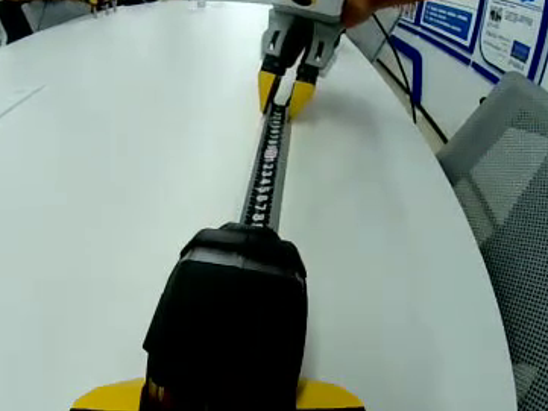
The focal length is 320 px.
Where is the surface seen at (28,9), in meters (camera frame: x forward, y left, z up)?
(0.813, 0.926, 0.828)

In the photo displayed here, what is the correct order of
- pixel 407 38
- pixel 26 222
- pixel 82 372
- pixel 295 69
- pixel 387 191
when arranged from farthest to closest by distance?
pixel 407 38
pixel 295 69
pixel 387 191
pixel 26 222
pixel 82 372

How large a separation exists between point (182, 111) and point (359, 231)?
24.3cm

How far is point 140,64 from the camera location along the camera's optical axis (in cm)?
49.6

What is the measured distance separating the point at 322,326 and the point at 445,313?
0.318ft

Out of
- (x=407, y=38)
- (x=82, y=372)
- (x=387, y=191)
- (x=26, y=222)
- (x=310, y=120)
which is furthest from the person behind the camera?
(x=407, y=38)

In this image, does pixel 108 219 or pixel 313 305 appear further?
pixel 108 219

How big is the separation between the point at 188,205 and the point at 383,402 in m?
0.188

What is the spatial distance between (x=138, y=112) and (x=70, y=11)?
1232 millimetres

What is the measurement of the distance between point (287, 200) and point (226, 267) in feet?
0.572

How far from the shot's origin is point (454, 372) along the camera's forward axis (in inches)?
6.36

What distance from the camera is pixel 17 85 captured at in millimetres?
420

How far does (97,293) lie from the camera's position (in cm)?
16.5

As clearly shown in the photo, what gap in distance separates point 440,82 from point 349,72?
7.604 ft

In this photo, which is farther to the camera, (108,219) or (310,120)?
(310,120)

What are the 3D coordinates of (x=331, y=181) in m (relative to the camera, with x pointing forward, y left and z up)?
(0.286, -0.052, 0.022)

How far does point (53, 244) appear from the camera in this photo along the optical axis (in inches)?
7.22

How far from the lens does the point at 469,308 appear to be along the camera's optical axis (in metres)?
0.201

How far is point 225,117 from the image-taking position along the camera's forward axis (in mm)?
353

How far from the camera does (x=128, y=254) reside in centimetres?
19.1

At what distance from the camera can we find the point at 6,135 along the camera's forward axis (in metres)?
0.286

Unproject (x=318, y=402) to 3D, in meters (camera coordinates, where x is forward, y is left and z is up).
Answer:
(0.088, -0.016, -0.062)

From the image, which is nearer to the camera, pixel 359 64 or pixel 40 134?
pixel 40 134
